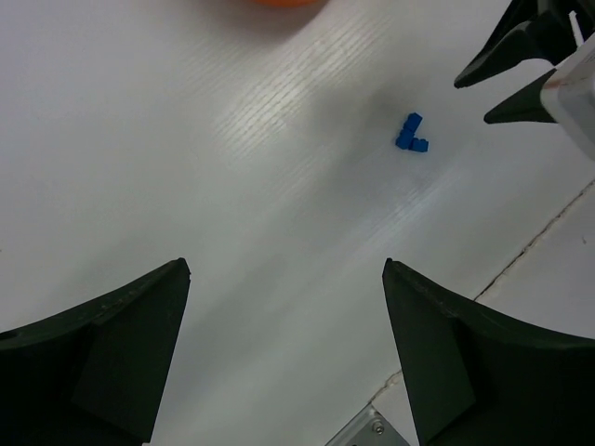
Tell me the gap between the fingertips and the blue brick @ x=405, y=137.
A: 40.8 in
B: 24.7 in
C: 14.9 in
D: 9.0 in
D
